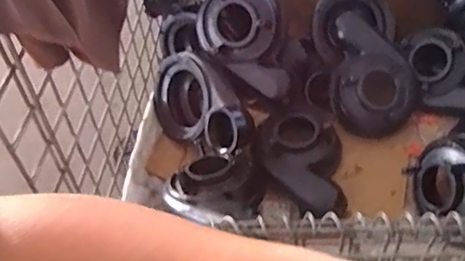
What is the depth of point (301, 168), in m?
0.77
